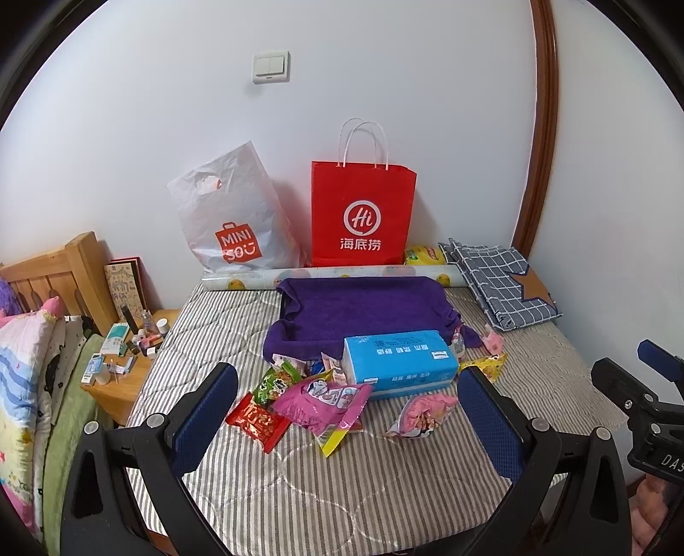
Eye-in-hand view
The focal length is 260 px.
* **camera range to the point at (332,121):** 0.539 meters
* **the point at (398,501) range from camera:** 0.225 meters
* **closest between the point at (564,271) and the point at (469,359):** the point at (469,359)
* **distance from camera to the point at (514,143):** 0.589 meters
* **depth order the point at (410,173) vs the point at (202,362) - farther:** the point at (410,173)
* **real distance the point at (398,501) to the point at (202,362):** 0.362 meters
